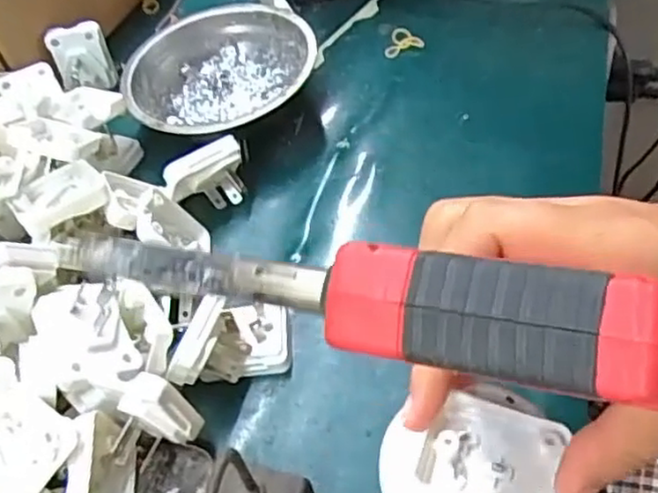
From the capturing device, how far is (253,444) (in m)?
0.331

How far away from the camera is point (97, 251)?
8.29 inches

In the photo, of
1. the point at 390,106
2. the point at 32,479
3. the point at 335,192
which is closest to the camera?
the point at 32,479

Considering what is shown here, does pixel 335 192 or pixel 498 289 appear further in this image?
pixel 335 192

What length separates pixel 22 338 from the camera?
0.327 m

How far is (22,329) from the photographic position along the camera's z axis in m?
0.325

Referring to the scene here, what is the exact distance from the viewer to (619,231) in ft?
0.659

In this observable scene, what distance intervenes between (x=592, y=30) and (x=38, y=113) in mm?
372

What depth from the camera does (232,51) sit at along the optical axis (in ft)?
1.631

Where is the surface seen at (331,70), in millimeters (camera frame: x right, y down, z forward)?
(2, -125, 493)

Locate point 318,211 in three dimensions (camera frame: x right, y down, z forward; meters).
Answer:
(-0.006, -0.021, 0.415)

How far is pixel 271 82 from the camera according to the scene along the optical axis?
19.09 inches

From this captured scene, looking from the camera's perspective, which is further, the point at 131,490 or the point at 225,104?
the point at 225,104

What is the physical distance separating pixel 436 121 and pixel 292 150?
0.098 meters

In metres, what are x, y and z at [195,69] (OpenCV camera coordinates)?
(-0.095, -0.126, 0.497)

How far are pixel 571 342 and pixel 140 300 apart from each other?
23.8 cm

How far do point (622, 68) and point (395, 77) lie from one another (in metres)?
0.197

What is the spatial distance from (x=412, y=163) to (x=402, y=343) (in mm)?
283

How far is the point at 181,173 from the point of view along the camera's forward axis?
15.57 inches

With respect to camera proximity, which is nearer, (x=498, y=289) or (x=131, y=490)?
(x=498, y=289)

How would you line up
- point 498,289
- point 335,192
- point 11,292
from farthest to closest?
point 335,192, point 11,292, point 498,289

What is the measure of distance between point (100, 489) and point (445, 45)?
365mm

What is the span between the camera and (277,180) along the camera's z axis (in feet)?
1.438
